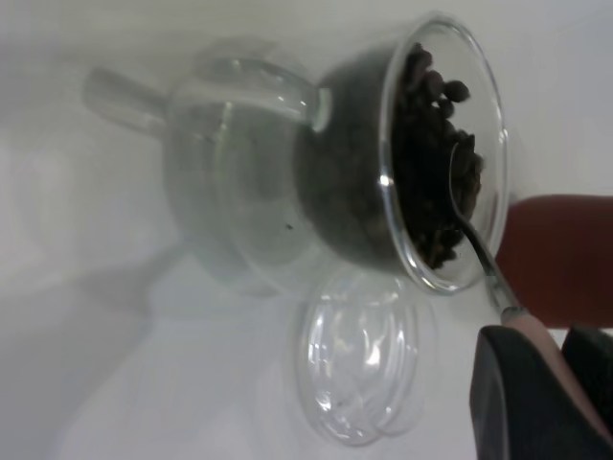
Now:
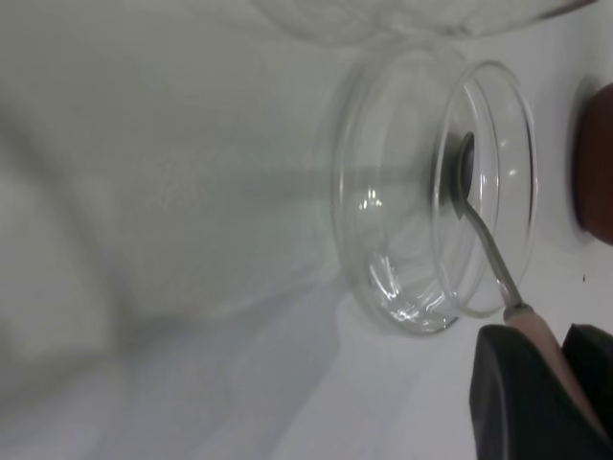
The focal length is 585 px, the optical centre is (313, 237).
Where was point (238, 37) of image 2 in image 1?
[227, 306]
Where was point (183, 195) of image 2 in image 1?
[203, 413]
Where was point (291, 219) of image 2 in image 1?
[269, 399]
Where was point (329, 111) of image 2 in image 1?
[288, 322]
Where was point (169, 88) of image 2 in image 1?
[191, 355]
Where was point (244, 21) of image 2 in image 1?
[230, 294]
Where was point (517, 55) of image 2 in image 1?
hidden
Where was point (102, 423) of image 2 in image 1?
out of view
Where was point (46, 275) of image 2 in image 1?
out of view
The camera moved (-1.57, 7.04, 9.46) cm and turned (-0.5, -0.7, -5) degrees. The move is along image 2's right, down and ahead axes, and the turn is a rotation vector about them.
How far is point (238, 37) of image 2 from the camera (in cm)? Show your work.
Same point in image 1: (227, 306)
Lens distortion: small
Corrected for the turn = (227, 306) rotated by (0.5, 0.7, 5) degrees = (229, 293)
Disparity in y = 293 - 37 = 256 px
Pixels from centre = 293 - 237 = 56 px
Depth = (focal length * move down - pixels from centre * move ahead) / disparity = (585 * 7.04 - 56 * 9.46) / 256 = (4118.4 - 529.76) / 256 = 3588.64 / 256 = 14.0 cm
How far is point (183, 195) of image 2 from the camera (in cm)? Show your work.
Same point in image 1: (203, 413)
Lens distortion: small
Corrected for the turn = (203, 413) rotated by (0.5, 0.7, 5) degrees = (196, 397)
Disparity in y = 397 - 195 = 202 px
Pixels from centre = 397 - 237 = 160 px
Depth = (focal length * move down - pixels from centre * move ahead) / disparity = (585 * 7.04 - 160 * 9.46) / 202 = (4118.4 - 1513.6) / 202 = 2604.8 / 202 = 12.9 cm
